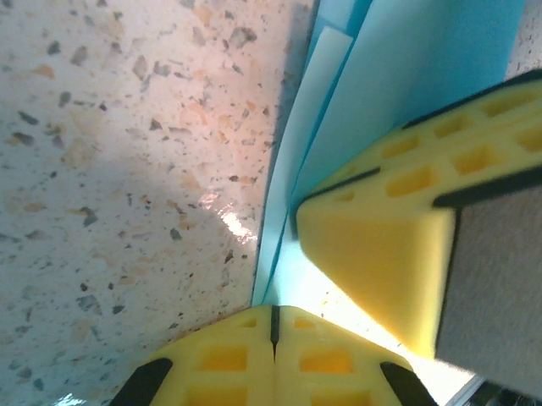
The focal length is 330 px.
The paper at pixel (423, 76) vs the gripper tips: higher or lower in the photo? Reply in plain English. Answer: In the photo, the paper at pixel (423, 76) appears higher than the gripper tips.
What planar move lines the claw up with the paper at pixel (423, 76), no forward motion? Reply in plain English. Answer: To line the gripper up with the paper at pixel (423, 76), it should move 0.044 m right and 0.062 m up.
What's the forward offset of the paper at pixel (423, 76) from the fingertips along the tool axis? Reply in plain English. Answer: Ignoring sideways offset, the paper at pixel (423, 76) is ahead of the fingertips along the gripper's axis by 0.038 m.
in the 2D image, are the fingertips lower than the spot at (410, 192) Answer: Yes.
